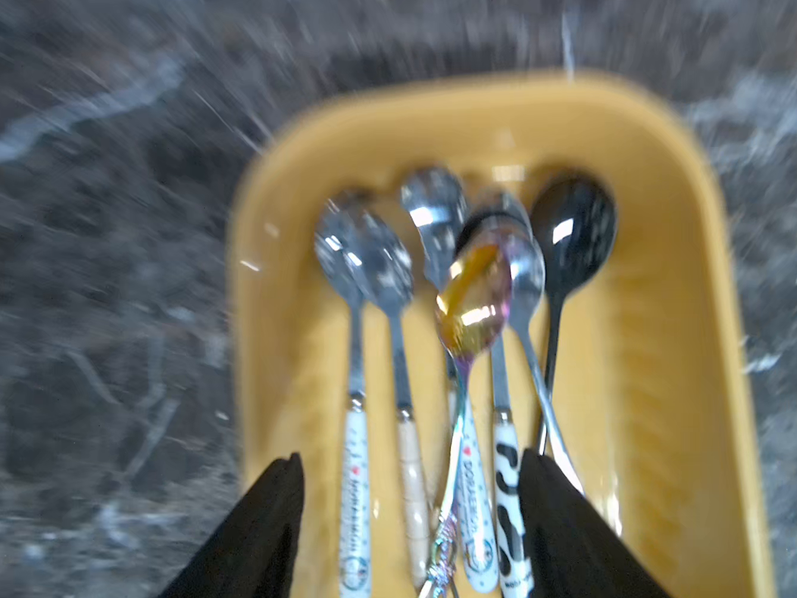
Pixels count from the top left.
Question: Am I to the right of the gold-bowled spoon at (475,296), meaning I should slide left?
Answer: No.

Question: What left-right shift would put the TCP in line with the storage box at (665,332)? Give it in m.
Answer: 0.100 m right.

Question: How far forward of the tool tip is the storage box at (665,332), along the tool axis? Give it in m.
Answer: 0.060 m.

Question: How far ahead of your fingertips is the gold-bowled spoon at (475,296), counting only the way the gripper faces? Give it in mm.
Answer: 72 mm.

